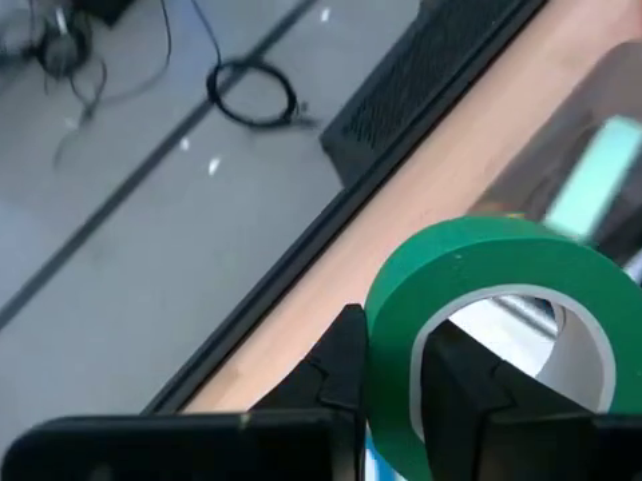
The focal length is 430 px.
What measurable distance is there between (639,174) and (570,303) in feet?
1.039

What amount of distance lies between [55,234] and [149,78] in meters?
0.740

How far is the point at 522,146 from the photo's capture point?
0.360 m

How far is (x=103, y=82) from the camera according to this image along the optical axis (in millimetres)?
1937

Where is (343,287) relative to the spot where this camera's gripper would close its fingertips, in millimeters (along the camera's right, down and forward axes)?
(3, 20, 256)

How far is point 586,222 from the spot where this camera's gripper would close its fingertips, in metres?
0.228

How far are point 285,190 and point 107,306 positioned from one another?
740 mm

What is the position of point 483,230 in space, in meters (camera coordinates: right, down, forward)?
(0.034, -0.002, 0.088)

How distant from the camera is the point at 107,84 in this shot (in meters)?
1.922

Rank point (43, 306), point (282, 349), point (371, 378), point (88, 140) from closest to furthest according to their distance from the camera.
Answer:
point (371, 378) < point (282, 349) < point (43, 306) < point (88, 140)

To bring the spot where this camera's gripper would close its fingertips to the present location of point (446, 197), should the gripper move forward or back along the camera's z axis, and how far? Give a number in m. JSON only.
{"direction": "forward", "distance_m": 0.257}

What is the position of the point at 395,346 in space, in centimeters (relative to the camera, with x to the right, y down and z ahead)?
(1.5, 2.1, 8.4)

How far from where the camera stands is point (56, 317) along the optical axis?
5.198 ft

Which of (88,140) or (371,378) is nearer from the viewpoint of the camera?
(371,378)

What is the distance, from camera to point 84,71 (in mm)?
1998

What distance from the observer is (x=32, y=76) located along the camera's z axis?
2.094 m

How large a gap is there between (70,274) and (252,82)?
3.215 feet

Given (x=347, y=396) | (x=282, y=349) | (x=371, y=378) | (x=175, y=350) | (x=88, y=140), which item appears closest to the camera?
(x=347, y=396)

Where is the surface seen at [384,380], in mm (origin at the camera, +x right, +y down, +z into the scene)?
(13, 28, 86)

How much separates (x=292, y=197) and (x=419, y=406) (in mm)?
1393

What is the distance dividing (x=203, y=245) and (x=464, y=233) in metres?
1.479

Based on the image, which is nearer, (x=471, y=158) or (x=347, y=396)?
(x=347, y=396)

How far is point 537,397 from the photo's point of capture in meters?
0.060

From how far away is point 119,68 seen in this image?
193.7 centimetres

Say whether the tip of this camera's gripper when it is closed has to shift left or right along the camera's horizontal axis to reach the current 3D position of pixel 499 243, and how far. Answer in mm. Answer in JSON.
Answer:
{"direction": "right", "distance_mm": 18}

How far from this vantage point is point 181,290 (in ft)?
4.834
